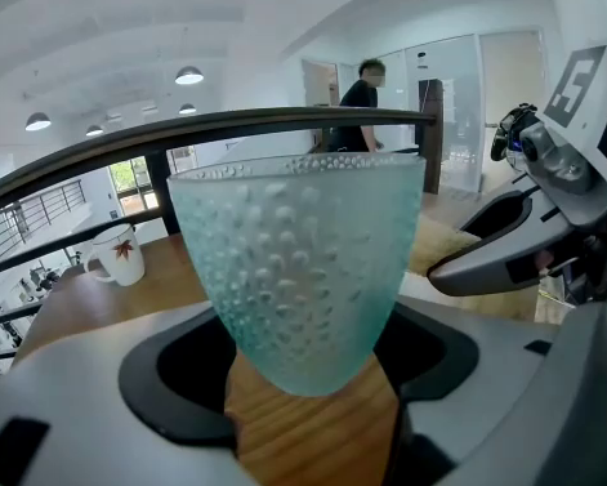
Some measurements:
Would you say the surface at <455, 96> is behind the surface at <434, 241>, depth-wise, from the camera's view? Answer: yes
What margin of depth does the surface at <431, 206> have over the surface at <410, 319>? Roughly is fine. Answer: Measured from the camera, the surface at <431, 206> sits behind the surface at <410, 319> by 380 mm.
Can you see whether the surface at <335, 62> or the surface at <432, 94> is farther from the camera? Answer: Between the surface at <335, 62> and the surface at <432, 94>, the object deeper in the scene is the surface at <335, 62>.
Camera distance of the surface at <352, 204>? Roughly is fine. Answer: Relative to the camera, the surface at <352, 204> sits at a depth of 49 mm.
